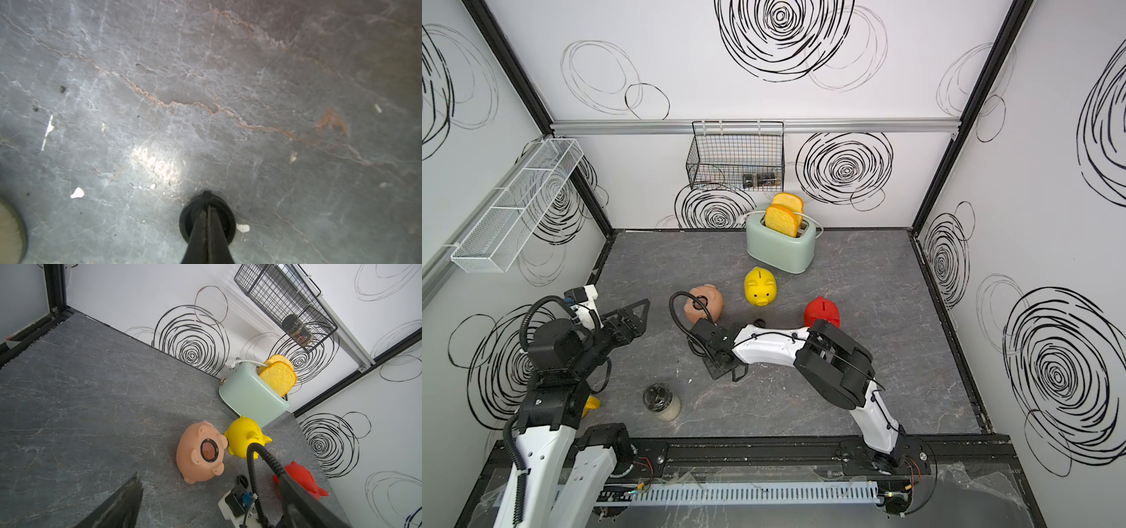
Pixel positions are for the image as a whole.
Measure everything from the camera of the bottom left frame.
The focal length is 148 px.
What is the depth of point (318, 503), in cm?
6.8
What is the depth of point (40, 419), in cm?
26.0
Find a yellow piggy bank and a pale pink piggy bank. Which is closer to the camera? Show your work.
Yellow piggy bank: pixel (245, 438), depth ≈ 40.6 cm
Pale pink piggy bank: pixel (196, 453), depth ≈ 27.8 cm
Depths: 27.8 < 40.6
Closer: pale pink piggy bank
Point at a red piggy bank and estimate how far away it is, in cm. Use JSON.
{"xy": [301, 476], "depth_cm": 42.9}
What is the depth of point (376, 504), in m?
0.584
